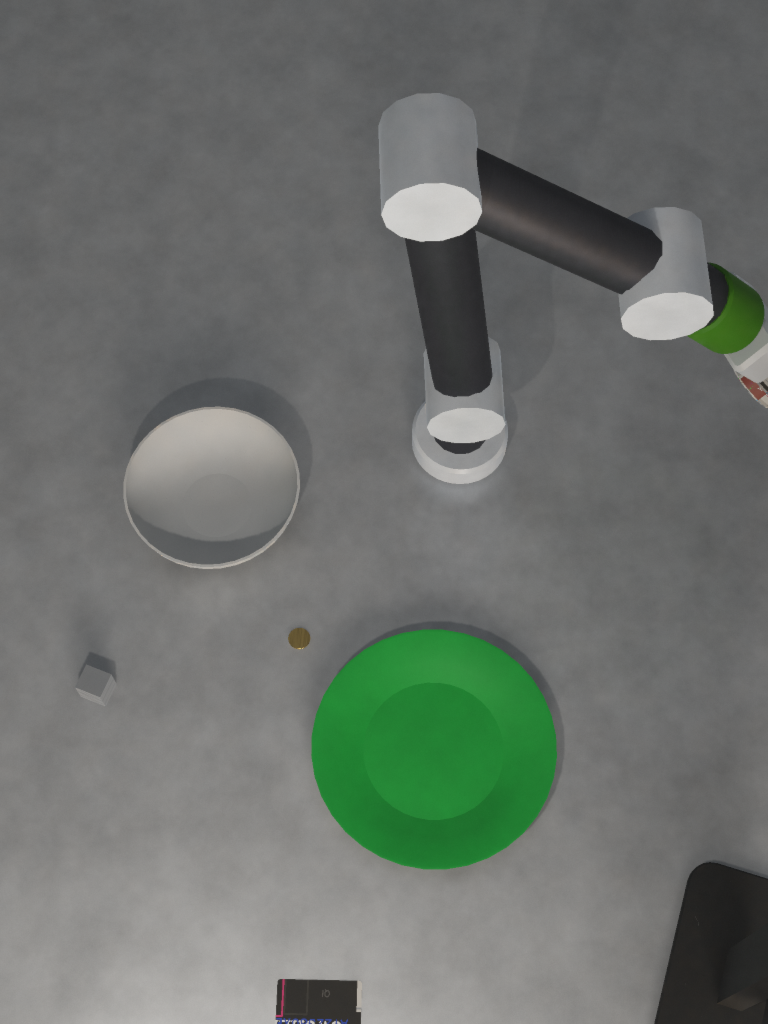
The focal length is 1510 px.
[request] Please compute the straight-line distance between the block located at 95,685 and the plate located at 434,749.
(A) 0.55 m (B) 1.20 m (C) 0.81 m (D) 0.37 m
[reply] (D)
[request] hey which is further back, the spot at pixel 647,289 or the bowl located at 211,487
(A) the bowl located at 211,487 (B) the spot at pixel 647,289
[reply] (A)
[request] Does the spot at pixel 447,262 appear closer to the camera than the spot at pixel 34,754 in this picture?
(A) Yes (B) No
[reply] (A)
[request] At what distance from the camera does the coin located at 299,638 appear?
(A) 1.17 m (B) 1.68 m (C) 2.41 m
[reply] (B)
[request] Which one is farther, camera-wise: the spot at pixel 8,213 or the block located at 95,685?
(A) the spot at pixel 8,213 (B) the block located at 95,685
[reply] (A)
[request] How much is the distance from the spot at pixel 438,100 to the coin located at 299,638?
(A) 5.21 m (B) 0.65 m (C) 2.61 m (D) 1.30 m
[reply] (B)
